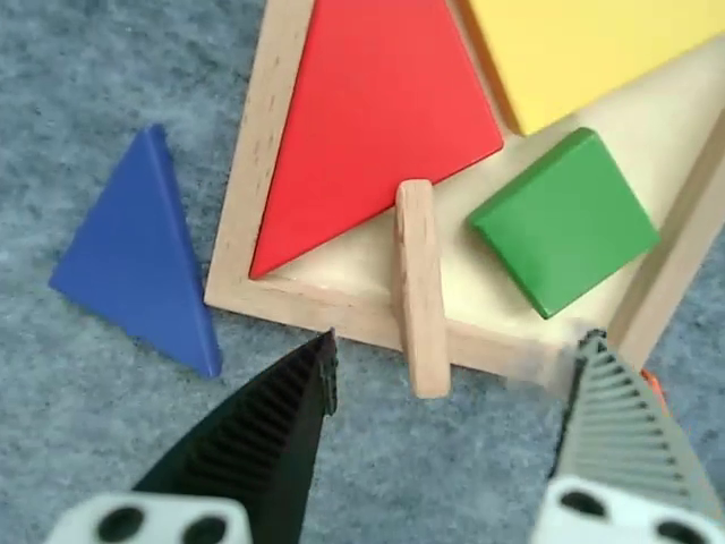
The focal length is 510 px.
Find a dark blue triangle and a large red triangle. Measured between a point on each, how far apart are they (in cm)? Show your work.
Dark blue triangle: pixel (137, 255), depth ≈ 12.2 cm
Large red triangle: pixel (374, 126), depth ≈ 11.6 cm
Offset across the image ≈ 6.3 cm
Depth offset = 12.2 - 11.6 = 0.6 cm
Distance = sqrt(offset across the image^2 + depth offset^2) = sqrt(6.3^2 + 0.6^2) = 6.3 cm
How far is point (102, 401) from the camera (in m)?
0.146
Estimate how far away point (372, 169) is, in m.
0.119
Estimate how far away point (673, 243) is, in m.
0.134
